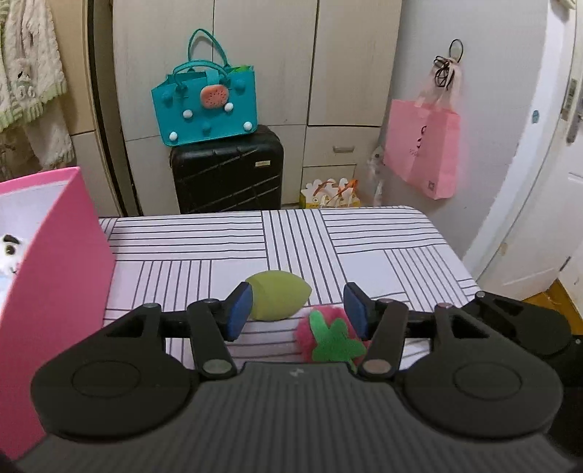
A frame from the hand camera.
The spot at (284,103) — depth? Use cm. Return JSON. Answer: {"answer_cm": 93.4}
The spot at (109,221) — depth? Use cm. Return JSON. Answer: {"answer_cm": 28.1}
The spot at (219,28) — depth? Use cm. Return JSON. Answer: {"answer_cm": 69.6}
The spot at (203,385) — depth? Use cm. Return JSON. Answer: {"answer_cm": 5.1}
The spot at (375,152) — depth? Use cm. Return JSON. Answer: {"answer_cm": 110.6}
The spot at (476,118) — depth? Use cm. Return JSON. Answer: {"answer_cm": 59.3}
